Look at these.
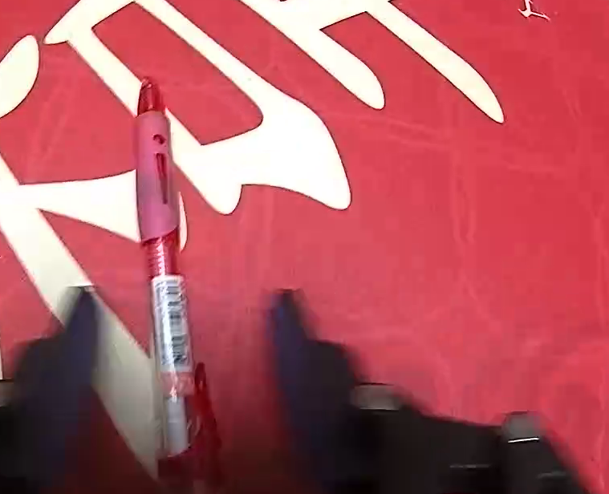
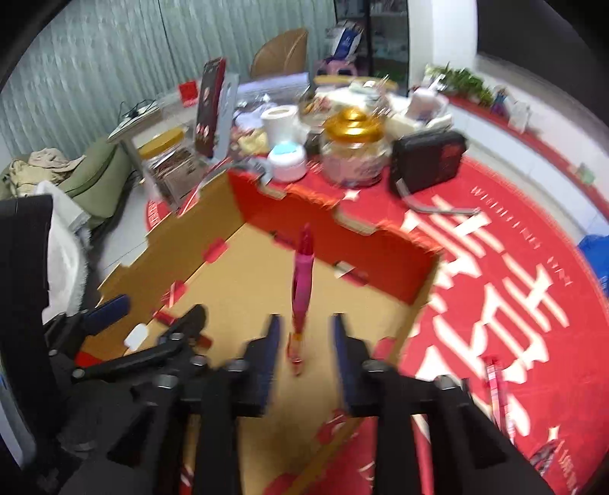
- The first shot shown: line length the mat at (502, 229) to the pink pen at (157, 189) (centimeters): 11.4
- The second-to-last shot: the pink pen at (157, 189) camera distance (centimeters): 13.1
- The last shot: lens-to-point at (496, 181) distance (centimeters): 33.7
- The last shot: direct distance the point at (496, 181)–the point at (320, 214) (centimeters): 41.1
